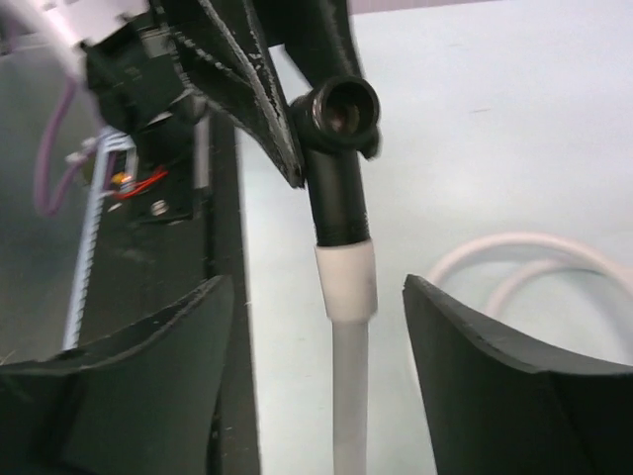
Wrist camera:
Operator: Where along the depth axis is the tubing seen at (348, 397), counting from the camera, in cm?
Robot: Looks like 14.9 cm.
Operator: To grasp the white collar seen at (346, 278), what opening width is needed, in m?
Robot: Best guess: 0.020 m.
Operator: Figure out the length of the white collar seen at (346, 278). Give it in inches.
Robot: About 1.1 in.
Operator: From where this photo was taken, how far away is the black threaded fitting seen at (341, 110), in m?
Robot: Its depth is about 0.126 m.
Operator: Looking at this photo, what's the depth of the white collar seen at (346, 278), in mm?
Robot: Somewhere near 140 mm.
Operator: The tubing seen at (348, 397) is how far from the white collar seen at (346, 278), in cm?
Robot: Best guess: 4.8 cm.
